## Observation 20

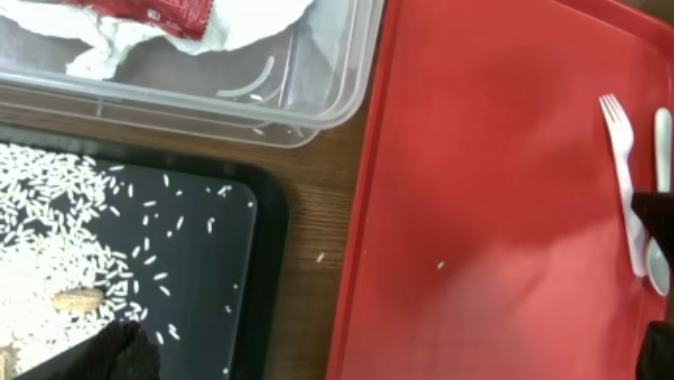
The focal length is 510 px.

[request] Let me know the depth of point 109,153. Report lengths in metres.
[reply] 0.27 metres
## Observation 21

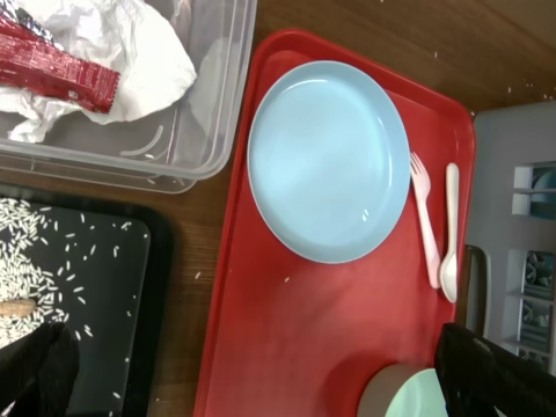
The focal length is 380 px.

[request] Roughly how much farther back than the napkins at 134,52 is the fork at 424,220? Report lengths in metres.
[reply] 0.16 metres
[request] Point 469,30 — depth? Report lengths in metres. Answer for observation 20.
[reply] 0.34 metres
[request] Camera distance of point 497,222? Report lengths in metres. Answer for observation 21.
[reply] 0.44 metres
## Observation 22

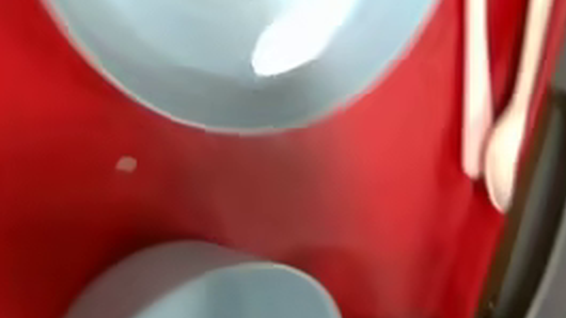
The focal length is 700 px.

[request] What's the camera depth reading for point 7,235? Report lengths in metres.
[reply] 0.23 metres
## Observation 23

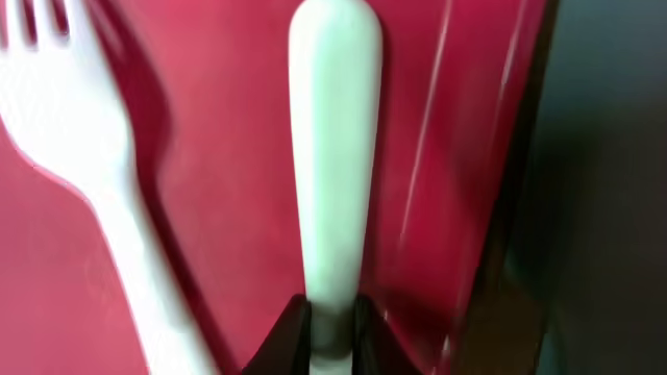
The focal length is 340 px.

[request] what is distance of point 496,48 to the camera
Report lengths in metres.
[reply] 0.08 metres
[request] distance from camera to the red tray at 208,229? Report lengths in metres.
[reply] 0.09 metres
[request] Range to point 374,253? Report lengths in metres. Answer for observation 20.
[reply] 0.33 metres
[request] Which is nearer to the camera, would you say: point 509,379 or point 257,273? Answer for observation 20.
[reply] Point 257,273
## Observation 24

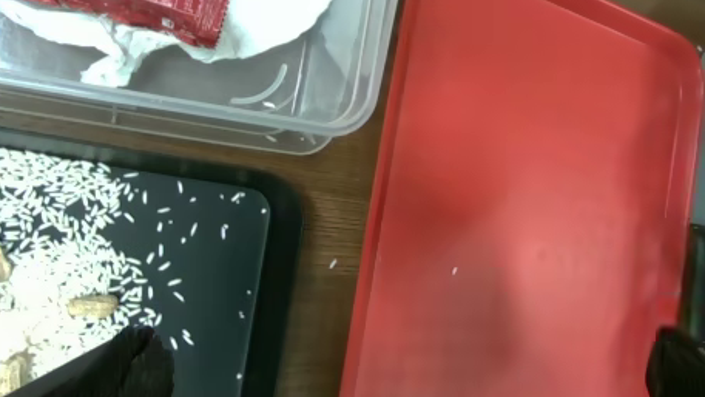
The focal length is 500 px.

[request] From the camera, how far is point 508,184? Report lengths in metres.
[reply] 0.35 metres
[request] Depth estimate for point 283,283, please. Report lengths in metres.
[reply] 0.30 metres
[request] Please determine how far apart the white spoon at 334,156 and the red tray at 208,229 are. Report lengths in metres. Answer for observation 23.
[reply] 0.04 metres
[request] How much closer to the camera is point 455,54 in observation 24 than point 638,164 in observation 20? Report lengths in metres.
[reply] 0.07 metres
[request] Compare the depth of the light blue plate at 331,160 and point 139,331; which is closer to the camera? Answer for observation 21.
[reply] Point 139,331
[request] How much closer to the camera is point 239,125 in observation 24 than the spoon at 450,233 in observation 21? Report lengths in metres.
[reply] 0.15 metres
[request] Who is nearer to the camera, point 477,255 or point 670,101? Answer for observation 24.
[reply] Point 477,255
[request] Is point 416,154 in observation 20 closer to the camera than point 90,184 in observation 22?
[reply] No
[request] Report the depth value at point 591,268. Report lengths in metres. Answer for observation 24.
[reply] 0.39 metres
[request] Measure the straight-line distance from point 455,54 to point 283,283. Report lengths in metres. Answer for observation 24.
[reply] 0.19 metres
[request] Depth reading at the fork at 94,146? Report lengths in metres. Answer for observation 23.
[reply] 0.08 metres
